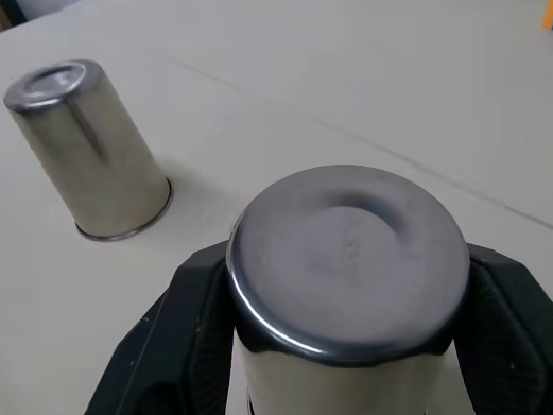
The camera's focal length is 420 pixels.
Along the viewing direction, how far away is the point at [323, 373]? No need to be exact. 7 centimetres.
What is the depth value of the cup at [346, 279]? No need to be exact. 7 centimetres.
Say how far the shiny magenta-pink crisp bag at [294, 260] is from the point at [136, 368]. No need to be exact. Not found.
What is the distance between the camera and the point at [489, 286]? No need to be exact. 7 centimetres.
